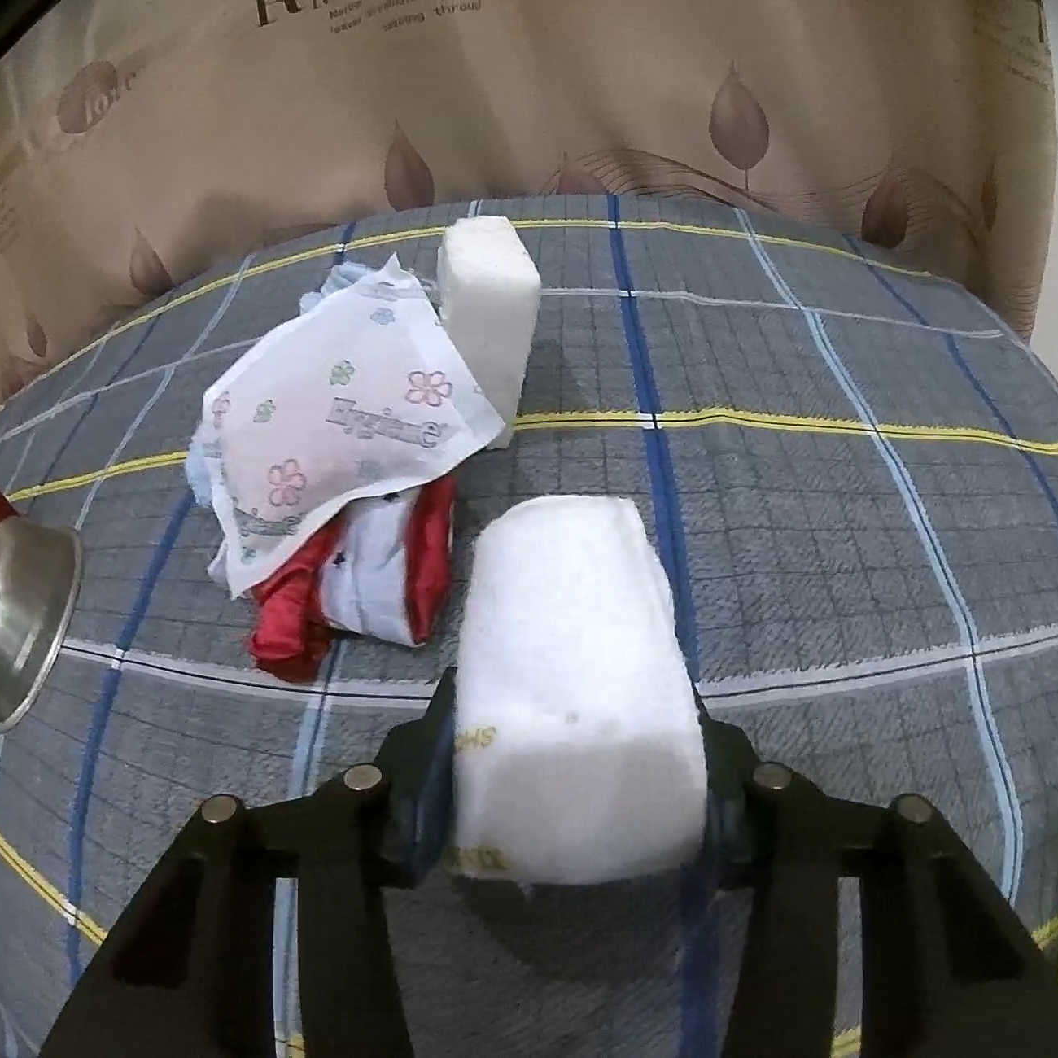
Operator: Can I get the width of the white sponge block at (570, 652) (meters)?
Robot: About 0.048 meters
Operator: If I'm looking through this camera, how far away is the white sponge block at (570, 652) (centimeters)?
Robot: About 9.7 centimeters
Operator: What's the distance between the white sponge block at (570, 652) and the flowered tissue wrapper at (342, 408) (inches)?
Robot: About 3.6 inches
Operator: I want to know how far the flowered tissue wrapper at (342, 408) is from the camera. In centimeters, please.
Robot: About 12.4 centimeters
